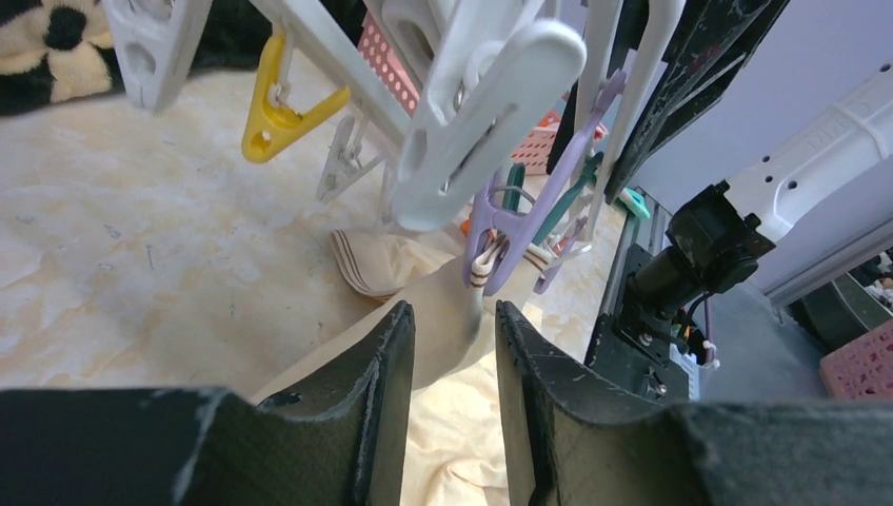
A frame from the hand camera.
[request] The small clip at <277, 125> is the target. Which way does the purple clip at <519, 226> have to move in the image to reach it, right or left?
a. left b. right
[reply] a
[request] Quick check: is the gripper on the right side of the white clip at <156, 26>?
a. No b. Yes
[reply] b
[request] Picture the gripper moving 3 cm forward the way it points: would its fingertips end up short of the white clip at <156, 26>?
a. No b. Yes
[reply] b
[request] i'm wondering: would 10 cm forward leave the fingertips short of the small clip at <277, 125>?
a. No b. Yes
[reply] a
